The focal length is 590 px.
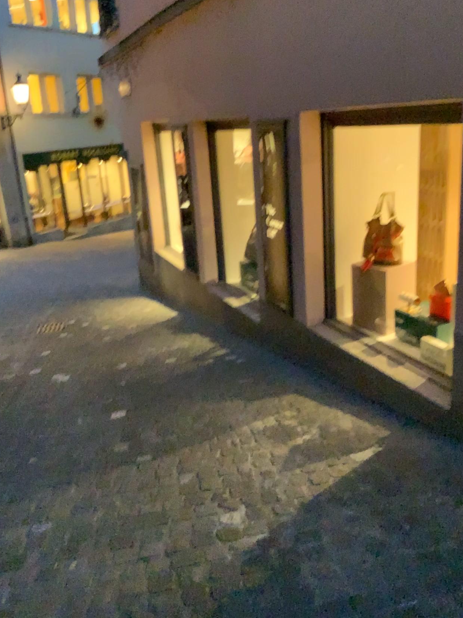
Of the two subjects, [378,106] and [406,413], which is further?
[406,413]

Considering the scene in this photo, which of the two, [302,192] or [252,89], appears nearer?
[302,192]

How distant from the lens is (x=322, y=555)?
2.16m

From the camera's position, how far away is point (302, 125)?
3.90 metres

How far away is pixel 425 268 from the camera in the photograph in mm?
4551

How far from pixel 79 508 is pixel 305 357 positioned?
7.34 feet

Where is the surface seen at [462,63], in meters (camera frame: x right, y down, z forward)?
(0.99, -1.05, 2.51)

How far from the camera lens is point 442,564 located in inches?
80.4

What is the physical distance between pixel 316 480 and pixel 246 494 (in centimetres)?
32

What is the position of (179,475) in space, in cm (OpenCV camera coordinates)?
(-25, 80, 291)

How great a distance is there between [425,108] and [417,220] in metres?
1.66

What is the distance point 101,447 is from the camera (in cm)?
335

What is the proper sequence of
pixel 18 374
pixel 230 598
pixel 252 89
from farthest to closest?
pixel 18 374
pixel 252 89
pixel 230 598

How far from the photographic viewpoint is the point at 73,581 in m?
2.18

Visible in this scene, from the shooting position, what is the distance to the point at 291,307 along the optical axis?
14.6 feet

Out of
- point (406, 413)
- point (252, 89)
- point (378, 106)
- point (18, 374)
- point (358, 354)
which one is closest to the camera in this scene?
point (378, 106)

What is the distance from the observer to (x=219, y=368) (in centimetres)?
453

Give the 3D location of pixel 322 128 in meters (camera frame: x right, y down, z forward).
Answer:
(0.60, -1.19, 3.87)

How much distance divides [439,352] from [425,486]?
1172 mm

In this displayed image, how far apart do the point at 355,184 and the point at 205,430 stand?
2021 mm

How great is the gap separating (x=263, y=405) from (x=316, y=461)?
841 mm

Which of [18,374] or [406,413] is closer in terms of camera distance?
[406,413]

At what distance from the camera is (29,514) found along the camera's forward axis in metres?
2.72
